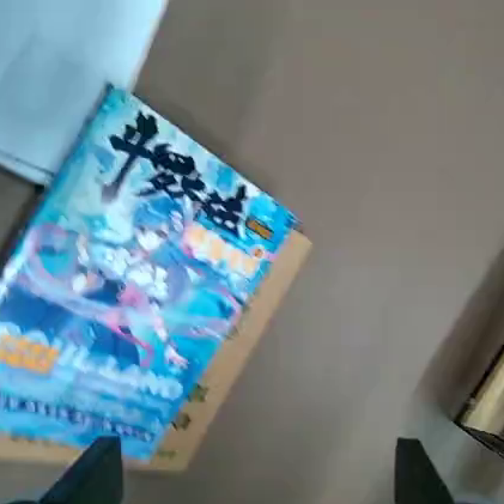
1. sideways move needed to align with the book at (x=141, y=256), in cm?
left: 8.3
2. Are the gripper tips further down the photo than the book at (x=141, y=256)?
yes
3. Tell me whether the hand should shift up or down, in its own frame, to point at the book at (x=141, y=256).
up
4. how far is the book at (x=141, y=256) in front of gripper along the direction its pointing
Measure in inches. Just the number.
5.5
